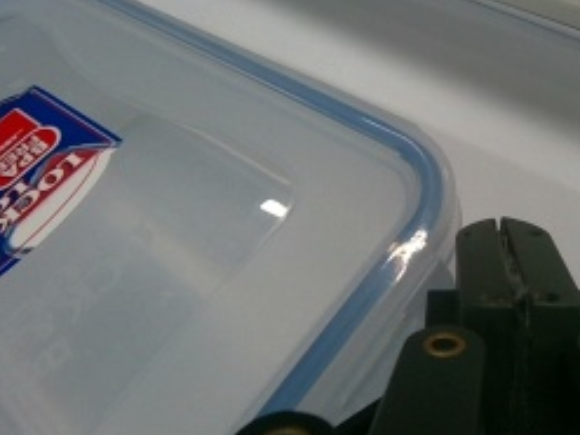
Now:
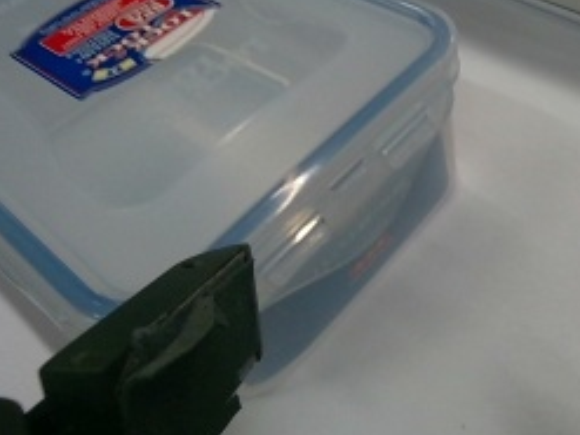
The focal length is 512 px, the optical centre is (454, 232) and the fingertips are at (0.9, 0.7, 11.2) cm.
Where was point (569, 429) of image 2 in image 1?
out of view
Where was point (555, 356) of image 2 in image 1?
out of view
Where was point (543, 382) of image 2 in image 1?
out of view
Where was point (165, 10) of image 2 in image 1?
[47, 153]
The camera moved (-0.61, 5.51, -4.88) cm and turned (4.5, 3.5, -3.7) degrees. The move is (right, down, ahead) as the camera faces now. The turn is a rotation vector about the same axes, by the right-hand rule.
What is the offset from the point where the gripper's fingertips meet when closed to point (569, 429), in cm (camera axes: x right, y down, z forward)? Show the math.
Match in image 1: out of view, so can't triangulate
Depth by eye ≈ 14.9 cm
Right of the camera = (x - centre x) * depth / focal length = (569 - 454) * 14.9 / 512 = 3.3 cm
Down from the camera = (y - centre y) * depth / focal length = (429 - 232) * 14.9 / 512 = 5.7 cm
Offset = (right, down, depth) - fingertips = (3.3, 5.7, 14.9) - (0.9, 0.7, 11.2) = (2.4, 5.0, 3.7) cm
Between the fingers? no
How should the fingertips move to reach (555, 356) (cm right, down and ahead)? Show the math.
Match in image 1: out of view, so can't triangulate
Depth by eye ≈ 16.1 cm
Right of the camera = (x - centre x) * depth / focal length = (555 - 454) * 16.1 / 512 = 3.2 cm
Down from the camera = (y - centre y) * depth / focal length = (356 - 232) * 16.1 / 512 = 3.9 cm
Offset = (right, down, depth) - fingertips = (3.2, 3.9, 16.1) - (0.9, 0.7, 11.2) = (2.3, 3.2, 4.9) cm
Between the fingers? no
